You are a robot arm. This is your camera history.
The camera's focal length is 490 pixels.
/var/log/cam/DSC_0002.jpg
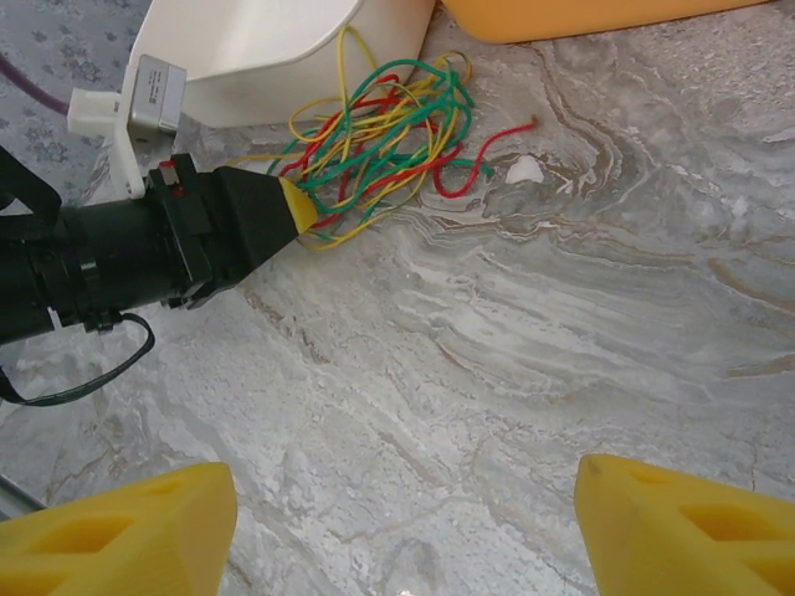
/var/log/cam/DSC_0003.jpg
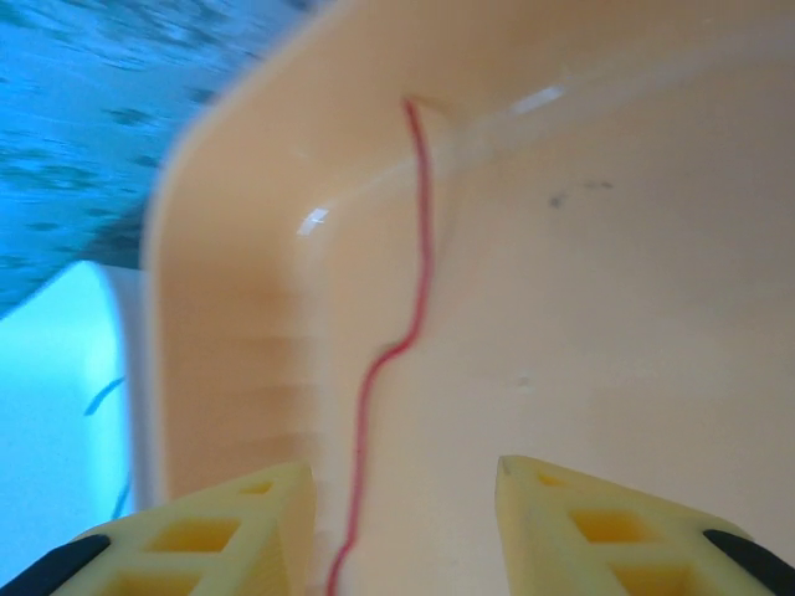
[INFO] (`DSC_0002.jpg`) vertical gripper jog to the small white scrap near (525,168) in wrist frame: up by 2.2 cm
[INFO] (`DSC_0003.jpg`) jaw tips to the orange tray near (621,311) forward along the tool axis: 5.7 cm
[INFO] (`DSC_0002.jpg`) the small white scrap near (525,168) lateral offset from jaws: right by 7.1 cm
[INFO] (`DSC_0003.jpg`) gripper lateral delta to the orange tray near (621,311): right by 6.4 cm
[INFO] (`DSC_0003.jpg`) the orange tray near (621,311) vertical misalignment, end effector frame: up by 0.8 cm
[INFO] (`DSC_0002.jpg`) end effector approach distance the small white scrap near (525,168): 20.7 cm
